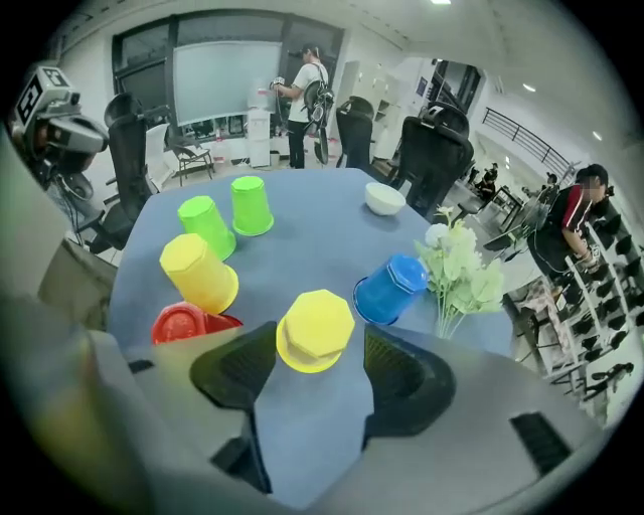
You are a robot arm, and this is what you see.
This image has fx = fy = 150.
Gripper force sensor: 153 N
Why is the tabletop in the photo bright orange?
The tabletop is not orange; it is a greyish blue.

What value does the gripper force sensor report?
The gripper force sensor reports 153 N.

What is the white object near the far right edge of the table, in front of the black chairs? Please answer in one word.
Bowl

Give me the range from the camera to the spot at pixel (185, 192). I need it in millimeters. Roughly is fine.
291 mm

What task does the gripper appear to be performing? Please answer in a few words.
Picking up or arranging plastic cups

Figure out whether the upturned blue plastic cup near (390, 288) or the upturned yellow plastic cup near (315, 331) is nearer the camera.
the upturned yellow plastic cup

